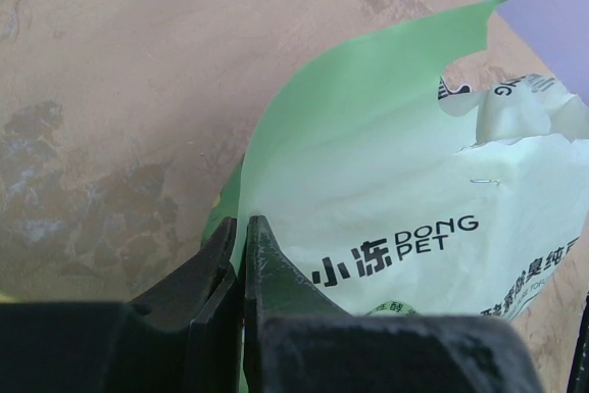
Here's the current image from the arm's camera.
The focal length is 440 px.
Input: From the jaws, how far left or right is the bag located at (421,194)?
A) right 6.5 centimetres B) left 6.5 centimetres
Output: A
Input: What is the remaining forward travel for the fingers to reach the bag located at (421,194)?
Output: 1.9 centimetres
